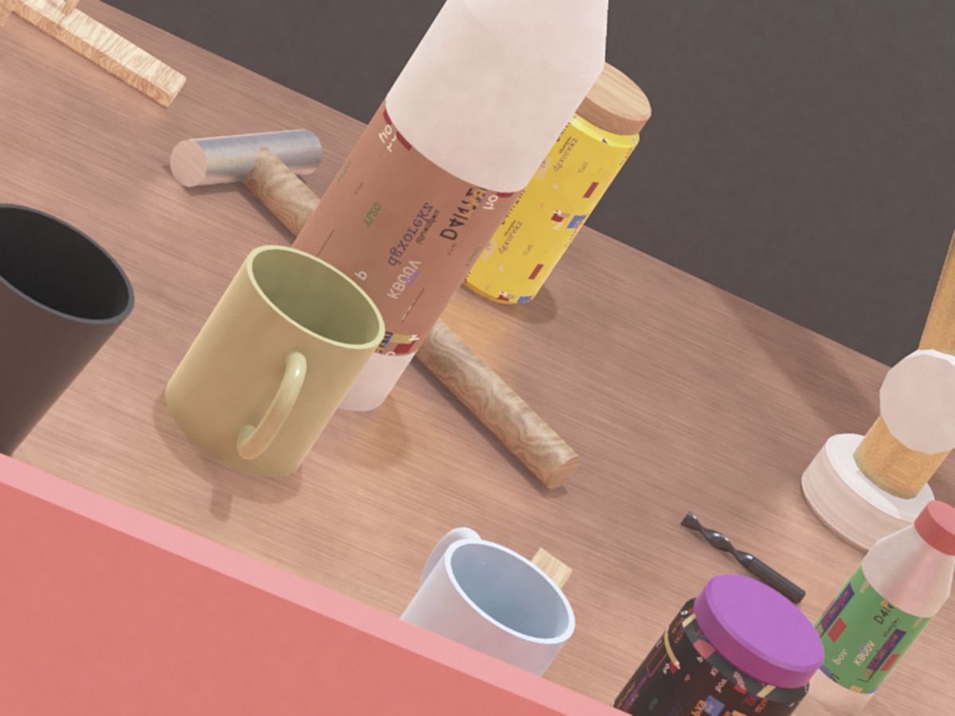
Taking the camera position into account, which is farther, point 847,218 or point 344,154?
point 847,218

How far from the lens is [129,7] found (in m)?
2.610

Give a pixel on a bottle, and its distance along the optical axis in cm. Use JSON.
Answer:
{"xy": [884, 608], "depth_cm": 206.5}

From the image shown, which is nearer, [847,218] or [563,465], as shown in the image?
[563,465]

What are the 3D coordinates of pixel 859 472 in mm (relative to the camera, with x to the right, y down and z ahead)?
(226, 68, 2266)

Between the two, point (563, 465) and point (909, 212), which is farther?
point (909, 212)

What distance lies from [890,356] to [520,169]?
0.868 metres

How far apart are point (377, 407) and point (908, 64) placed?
732 mm

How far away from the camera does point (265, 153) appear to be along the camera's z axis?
7.236 ft

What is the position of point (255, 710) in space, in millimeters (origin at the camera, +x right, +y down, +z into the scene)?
(-94, 150, 1632)

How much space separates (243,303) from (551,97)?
0.638 feet

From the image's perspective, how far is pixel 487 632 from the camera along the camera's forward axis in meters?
1.818

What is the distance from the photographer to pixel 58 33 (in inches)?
87.94

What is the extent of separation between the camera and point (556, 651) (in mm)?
1841

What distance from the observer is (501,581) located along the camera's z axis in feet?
6.183

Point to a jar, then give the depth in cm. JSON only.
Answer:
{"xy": [727, 656], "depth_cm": 186.0}

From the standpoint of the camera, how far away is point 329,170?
7.522 ft

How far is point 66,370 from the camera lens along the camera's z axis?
71.20 inches

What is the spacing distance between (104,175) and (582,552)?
13.43 inches
